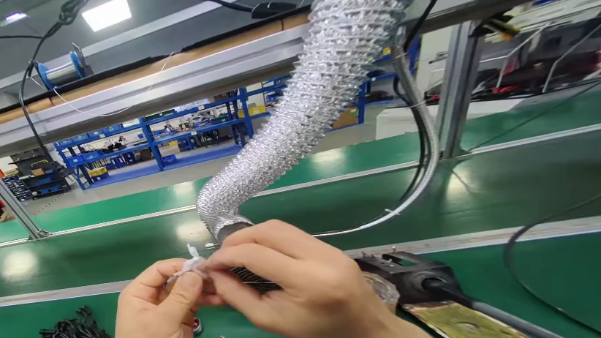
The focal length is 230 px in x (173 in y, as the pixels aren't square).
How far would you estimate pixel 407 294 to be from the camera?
0.435m

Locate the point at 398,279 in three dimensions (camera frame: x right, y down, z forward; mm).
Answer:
(127, 207, 435)

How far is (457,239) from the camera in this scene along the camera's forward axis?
651 mm

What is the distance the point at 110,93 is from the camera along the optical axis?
11.45 inches

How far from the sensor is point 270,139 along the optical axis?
1.248 feet

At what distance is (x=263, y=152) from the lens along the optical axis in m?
0.387

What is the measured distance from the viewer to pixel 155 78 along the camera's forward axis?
0.322 metres

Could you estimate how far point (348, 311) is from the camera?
144 millimetres

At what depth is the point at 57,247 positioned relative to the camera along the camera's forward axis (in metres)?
0.614

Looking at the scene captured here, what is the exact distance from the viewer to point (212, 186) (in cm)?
42.5

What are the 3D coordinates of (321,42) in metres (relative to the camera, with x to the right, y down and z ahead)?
(0.013, -0.175, 0.341)

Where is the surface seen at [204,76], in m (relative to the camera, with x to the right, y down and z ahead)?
(-0.120, -0.180, 0.359)
